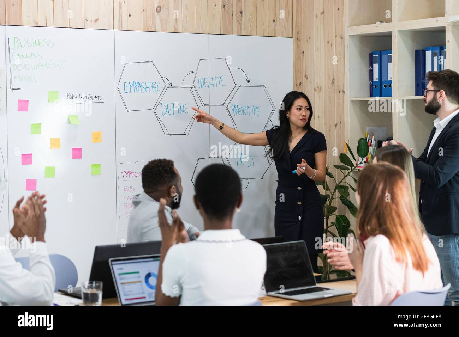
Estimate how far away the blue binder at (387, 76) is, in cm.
435.5
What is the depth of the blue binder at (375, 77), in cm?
445.7
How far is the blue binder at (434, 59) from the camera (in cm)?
403.9
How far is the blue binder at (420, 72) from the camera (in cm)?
412.1
